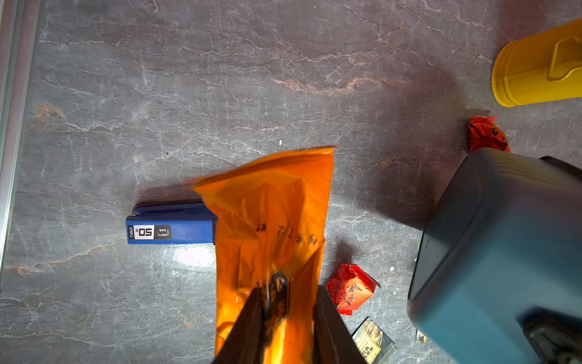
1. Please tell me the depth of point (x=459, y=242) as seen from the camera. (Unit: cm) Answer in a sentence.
The camera is separated from point (x=459, y=242) by 15.1 cm.
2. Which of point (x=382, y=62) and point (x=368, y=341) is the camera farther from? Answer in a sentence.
Seen from the camera, of point (x=382, y=62) and point (x=368, y=341) the further one is point (x=368, y=341).
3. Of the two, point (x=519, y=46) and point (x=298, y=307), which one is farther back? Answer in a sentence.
Between point (x=519, y=46) and point (x=298, y=307), the greater distance from the camera belongs to point (x=519, y=46).
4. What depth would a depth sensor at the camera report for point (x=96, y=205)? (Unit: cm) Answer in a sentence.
The distance from the camera to point (x=96, y=205) is 21.1 cm.
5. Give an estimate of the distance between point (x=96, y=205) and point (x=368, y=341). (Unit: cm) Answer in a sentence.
The actual distance between point (x=96, y=205) and point (x=368, y=341) is close to 41.7 cm.
